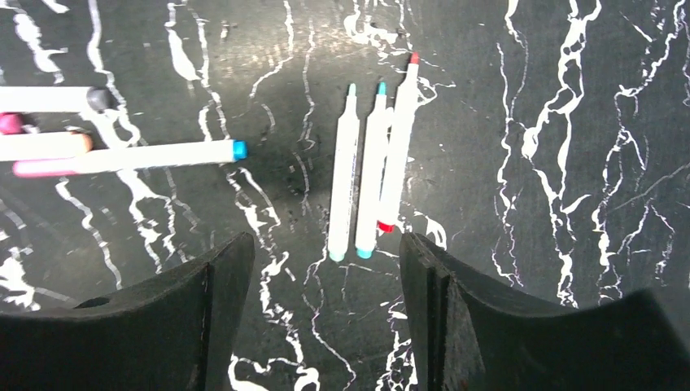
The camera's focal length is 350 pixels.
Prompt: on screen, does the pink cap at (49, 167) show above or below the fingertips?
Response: Above.

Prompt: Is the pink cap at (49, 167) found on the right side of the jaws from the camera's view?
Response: Nope.

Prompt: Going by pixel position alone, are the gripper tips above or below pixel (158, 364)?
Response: Above.

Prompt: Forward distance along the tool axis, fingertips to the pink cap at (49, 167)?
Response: Around 5.7cm.

